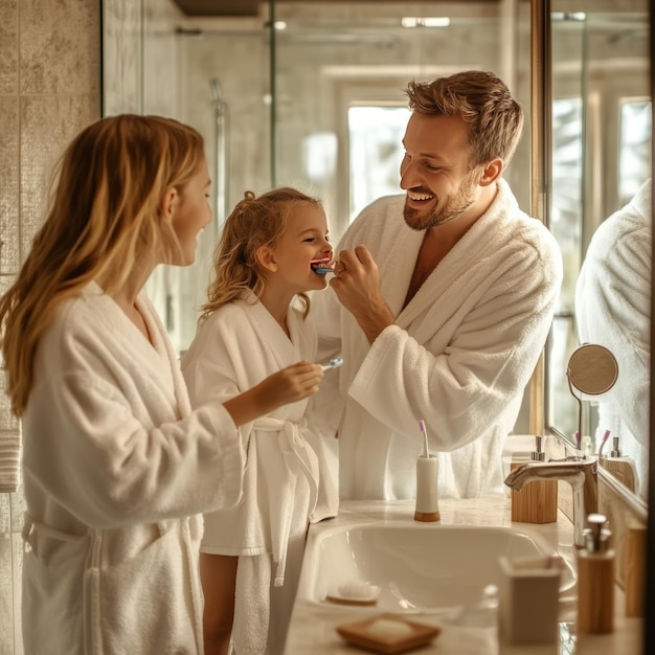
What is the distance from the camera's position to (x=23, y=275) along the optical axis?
3.91 ft

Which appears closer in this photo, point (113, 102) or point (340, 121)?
point (113, 102)

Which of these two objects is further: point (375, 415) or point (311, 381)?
point (375, 415)

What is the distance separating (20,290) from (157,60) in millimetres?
1585

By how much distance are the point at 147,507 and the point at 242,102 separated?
89.6 inches

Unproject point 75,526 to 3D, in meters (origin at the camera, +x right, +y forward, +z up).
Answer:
(-0.35, 1.21, -0.28)

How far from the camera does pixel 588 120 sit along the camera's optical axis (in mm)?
1826

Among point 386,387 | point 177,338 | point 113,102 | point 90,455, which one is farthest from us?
point 177,338

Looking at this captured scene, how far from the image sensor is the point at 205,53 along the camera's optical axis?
10.1ft

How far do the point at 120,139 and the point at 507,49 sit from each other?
221cm

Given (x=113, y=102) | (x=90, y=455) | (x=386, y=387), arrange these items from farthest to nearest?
(x=113, y=102)
(x=386, y=387)
(x=90, y=455)

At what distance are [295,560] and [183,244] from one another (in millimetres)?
627

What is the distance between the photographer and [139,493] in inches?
43.6

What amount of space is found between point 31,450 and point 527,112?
6.12 ft

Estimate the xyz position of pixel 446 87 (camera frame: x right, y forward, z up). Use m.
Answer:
(0.23, 1.70, 0.47)

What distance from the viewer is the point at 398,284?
1.80 meters

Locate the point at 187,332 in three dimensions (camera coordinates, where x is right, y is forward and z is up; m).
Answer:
(-0.45, 2.76, -0.02)

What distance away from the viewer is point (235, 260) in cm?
166

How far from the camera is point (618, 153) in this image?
1.53 metres

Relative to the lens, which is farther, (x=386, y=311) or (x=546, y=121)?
(x=546, y=121)

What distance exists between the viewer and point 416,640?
1021mm

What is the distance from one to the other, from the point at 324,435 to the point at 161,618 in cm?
65

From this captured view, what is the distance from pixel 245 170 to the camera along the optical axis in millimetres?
3143
